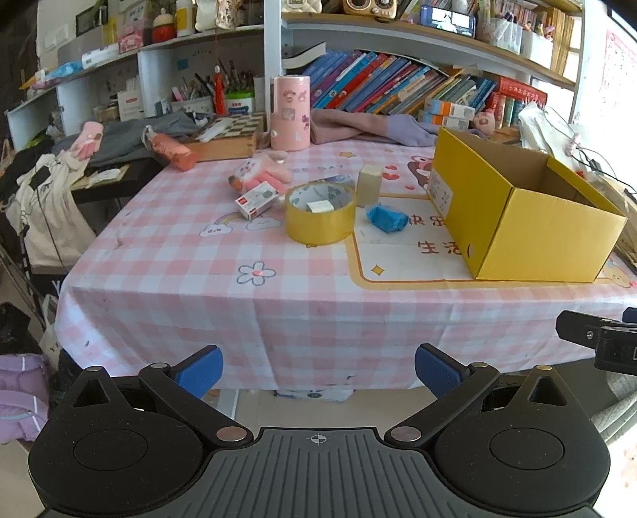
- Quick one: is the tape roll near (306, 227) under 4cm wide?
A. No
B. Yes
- A. No
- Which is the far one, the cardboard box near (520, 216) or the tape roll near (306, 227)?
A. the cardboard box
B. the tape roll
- B. the tape roll
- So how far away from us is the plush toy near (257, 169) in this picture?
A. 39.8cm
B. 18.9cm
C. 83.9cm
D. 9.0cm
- A. 39.8cm
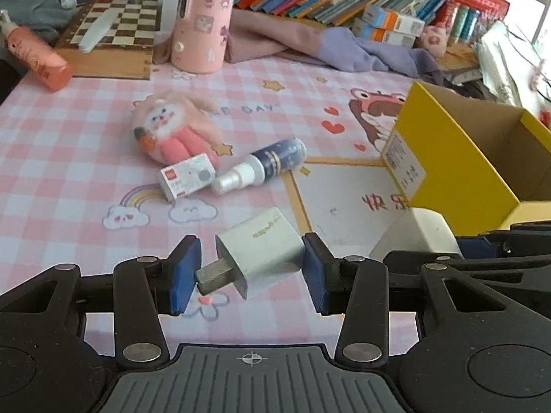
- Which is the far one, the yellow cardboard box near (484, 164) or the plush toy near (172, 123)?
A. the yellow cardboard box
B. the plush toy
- B. the plush toy
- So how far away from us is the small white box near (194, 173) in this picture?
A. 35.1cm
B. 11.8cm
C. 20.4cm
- A. 35.1cm
